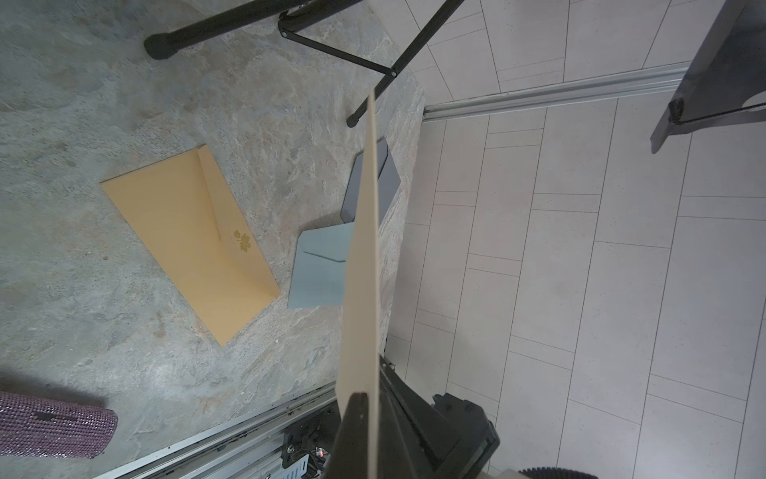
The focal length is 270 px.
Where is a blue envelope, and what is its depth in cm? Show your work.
Pixel: (323, 245)
Endpoints: (314, 306), (326, 227)
Size in the image = √((326 − 314)² + (306 − 227)²) = 80 px
Physical size ≈ 14.1 cm
Distance from the camera = focal length × physical size / size in the image = 270 × 14.1 / 80 = 47.6 cm
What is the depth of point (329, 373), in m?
0.57
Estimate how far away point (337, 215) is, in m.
0.52
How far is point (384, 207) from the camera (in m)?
0.65
